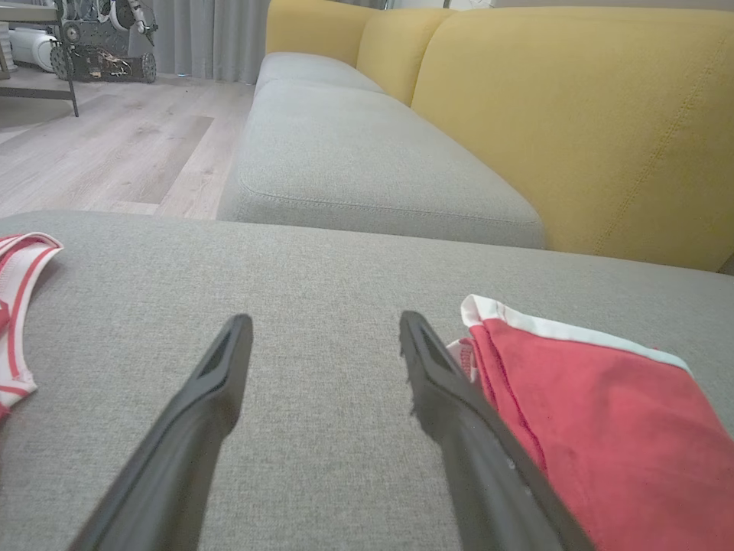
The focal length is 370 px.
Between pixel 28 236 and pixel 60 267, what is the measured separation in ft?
0.101

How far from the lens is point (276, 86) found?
125.1cm

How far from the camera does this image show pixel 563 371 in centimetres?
18.8

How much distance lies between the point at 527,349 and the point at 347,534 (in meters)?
0.122

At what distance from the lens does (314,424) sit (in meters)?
0.195

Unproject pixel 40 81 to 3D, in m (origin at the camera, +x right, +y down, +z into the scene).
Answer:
(-2.155, -1.301, 2.217)

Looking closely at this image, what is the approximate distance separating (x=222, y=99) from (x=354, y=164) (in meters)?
2.467

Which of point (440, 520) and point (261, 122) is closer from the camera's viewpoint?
point (440, 520)

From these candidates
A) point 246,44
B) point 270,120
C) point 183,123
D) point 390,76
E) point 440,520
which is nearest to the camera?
point 440,520

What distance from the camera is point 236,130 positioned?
203.3 cm

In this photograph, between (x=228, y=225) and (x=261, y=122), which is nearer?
(x=228, y=225)

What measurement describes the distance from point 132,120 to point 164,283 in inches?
81.86

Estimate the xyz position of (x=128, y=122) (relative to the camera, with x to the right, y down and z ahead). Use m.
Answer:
(-1.228, -0.795, 1.809)

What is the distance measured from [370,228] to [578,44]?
21.79 inches

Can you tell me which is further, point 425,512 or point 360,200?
point 360,200

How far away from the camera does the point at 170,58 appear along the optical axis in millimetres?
3091

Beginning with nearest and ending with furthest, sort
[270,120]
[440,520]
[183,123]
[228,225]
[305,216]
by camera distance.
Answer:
[440,520], [228,225], [305,216], [270,120], [183,123]

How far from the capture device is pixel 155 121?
6.294 feet

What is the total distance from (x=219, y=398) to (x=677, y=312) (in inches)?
17.91

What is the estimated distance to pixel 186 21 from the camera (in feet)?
9.816

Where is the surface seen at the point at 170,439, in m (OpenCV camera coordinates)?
(-0.035, 0.030, 0.062)

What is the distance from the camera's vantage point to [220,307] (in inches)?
10.08

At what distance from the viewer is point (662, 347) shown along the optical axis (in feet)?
1.051
